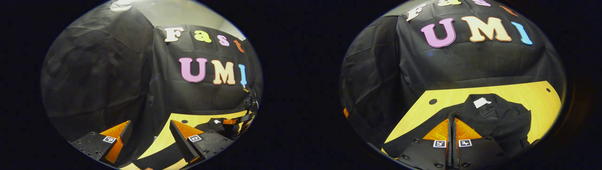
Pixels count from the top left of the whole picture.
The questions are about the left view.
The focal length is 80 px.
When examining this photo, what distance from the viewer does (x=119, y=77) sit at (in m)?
0.361

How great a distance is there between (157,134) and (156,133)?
0.108ft

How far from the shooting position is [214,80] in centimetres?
56.1

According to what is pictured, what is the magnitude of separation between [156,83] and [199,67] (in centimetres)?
53.3

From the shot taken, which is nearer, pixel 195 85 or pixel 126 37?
pixel 126 37

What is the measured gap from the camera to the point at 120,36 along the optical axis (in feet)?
1.012

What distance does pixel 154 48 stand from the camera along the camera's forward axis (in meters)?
0.838

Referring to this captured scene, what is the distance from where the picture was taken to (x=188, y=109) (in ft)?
2.409

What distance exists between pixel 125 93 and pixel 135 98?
121 millimetres

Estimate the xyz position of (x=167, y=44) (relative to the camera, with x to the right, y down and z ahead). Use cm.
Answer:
(21.2, -58.3, 78.1)

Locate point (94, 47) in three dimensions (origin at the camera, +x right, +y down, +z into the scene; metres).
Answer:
(-0.225, -0.174, 0.196)

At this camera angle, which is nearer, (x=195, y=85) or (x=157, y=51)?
(x=195, y=85)

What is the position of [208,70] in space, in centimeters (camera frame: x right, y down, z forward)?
(60.3, -18.2, 59.2)

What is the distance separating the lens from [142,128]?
652 mm

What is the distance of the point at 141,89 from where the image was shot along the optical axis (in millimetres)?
592

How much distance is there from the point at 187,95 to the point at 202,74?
298 millimetres

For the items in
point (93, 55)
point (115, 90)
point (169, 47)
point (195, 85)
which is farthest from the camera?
point (169, 47)

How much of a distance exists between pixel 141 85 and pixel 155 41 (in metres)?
0.710

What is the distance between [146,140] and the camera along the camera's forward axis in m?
0.671

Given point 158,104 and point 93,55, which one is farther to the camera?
point 158,104

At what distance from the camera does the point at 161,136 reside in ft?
1.079

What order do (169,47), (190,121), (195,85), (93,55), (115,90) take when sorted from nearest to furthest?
(93,55) → (115,90) → (190,121) → (195,85) → (169,47)

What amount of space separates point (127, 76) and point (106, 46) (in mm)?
232
